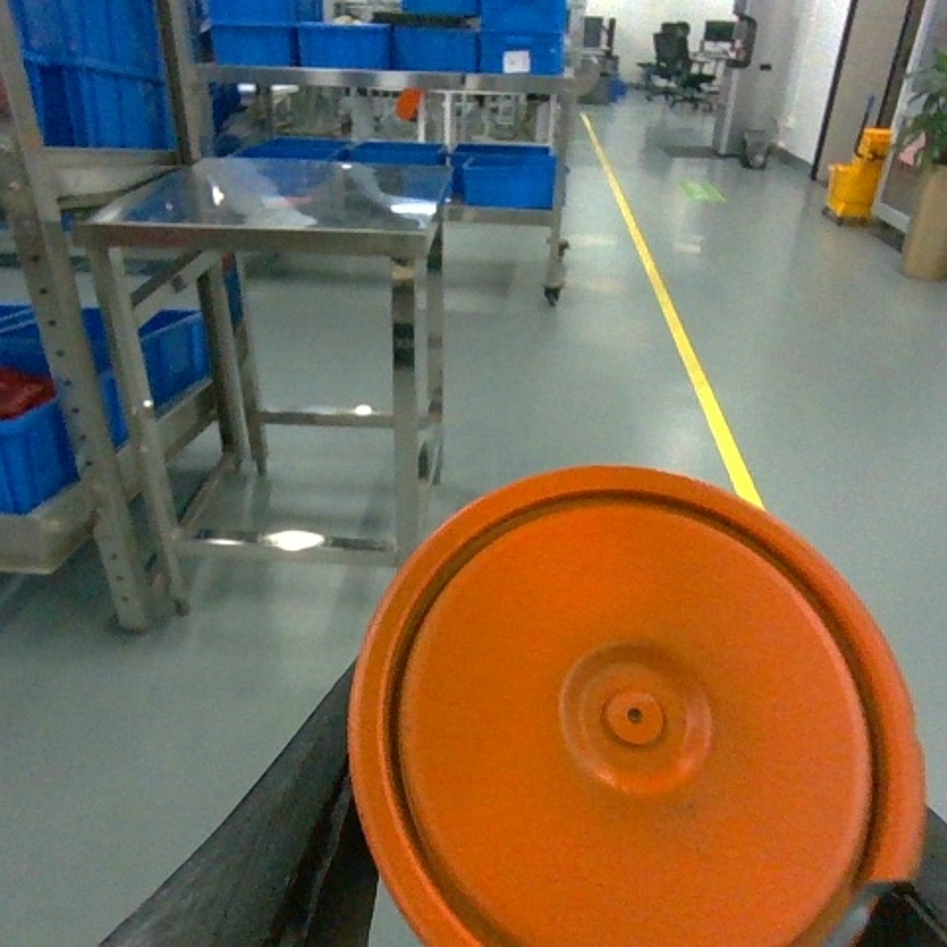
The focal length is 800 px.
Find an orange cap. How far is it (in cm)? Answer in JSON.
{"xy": [634, 709], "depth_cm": 6.8}
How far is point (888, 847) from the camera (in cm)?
6.4
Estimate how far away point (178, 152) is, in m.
1.655
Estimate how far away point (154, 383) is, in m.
1.775
